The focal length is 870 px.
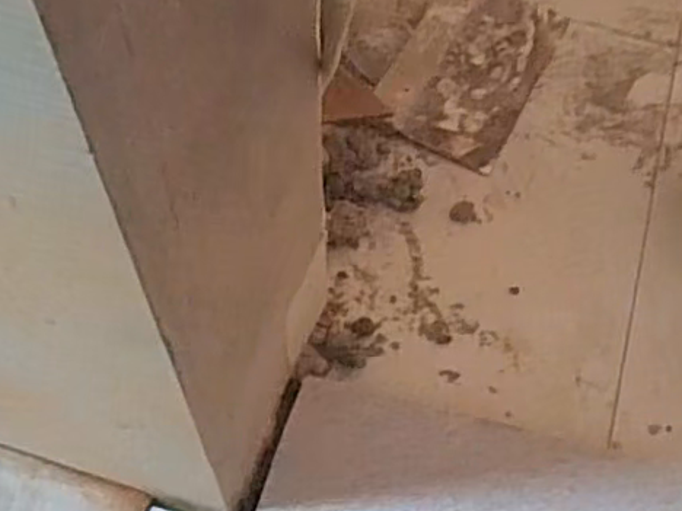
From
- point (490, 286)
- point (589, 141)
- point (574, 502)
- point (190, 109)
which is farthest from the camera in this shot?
point (589, 141)

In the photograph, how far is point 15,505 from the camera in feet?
1.860

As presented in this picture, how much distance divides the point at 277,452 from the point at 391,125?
29.5 cm

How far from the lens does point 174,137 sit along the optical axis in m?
0.273

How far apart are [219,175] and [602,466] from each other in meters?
0.362

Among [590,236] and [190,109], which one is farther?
[590,236]

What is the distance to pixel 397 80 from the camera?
2.428ft

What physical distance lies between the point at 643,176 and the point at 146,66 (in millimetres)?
559

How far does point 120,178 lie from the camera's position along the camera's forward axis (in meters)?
0.248

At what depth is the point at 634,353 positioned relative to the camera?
2.064 feet

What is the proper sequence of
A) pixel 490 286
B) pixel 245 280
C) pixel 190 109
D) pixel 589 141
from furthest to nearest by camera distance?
pixel 589 141 → pixel 490 286 → pixel 245 280 → pixel 190 109

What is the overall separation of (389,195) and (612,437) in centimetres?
24.5

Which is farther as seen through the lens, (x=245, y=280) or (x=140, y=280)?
(x=245, y=280)

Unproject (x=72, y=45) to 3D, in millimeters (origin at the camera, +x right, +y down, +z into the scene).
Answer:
(-61, -47, 202)

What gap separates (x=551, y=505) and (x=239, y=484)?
0.649ft

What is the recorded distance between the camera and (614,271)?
664mm

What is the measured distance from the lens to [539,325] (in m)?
0.637

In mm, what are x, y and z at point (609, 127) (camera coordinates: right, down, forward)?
(230, -110, 737)

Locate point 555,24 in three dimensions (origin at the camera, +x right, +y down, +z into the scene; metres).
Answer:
(0.198, -0.213, 0.799)

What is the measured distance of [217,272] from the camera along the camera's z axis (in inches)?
14.35

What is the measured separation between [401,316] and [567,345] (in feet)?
0.405

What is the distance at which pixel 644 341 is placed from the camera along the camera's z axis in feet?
2.082

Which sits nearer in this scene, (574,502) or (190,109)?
(190,109)
